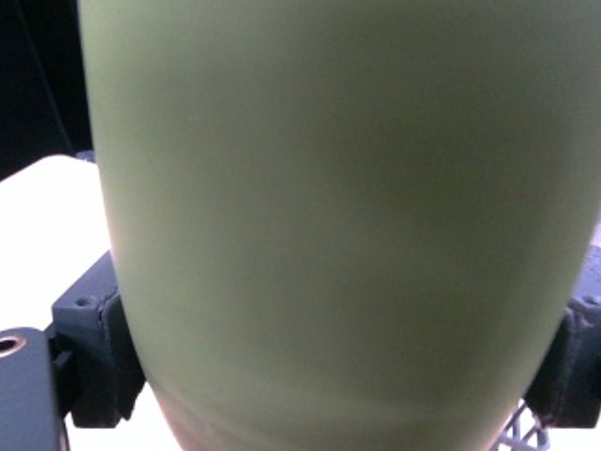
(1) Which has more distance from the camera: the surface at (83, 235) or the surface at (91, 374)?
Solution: The surface at (83, 235).
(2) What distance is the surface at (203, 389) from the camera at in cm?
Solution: 6.3 centimeters.
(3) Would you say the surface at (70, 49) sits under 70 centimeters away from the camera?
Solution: No.
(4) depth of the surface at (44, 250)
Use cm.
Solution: 45.5 centimeters.
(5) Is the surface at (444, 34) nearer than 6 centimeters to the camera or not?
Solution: Yes.
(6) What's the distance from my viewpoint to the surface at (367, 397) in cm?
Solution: 5.7 centimeters.
